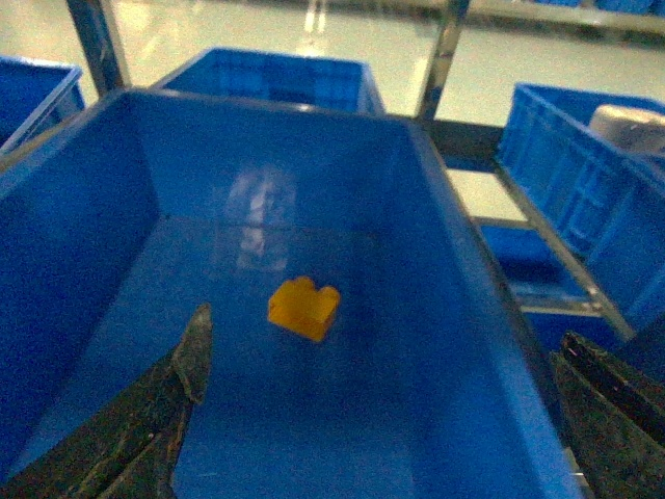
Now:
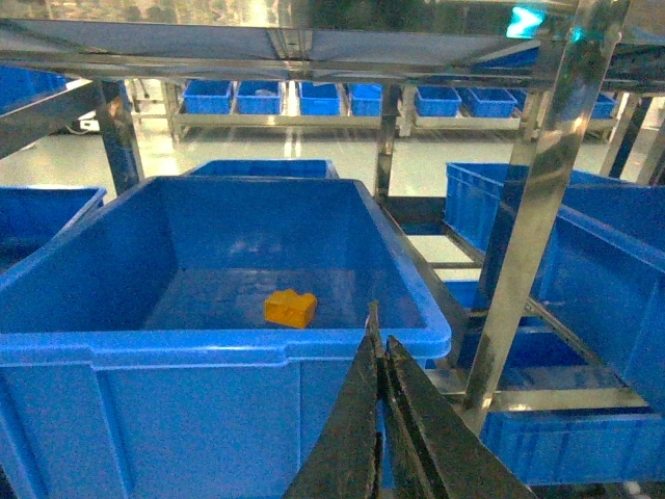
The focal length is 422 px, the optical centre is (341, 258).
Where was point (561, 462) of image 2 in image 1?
hidden
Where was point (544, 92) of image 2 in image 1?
out of view
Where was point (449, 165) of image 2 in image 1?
[519, 88]
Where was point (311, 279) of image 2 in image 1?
[333, 249]
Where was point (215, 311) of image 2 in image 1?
[203, 294]
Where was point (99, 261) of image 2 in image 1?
[13, 255]
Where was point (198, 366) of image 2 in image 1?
out of view
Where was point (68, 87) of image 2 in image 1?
out of view
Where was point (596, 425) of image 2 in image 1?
hidden
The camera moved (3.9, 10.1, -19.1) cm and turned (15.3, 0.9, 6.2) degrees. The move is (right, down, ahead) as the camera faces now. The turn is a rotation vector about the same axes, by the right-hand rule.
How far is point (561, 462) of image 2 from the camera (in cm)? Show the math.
Match in image 1: hidden, so can't triangulate
Depth by eye ~ 82.2 cm
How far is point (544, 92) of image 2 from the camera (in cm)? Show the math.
Match in image 1: out of view, so can't triangulate
Depth by eye ~ 32.8 cm
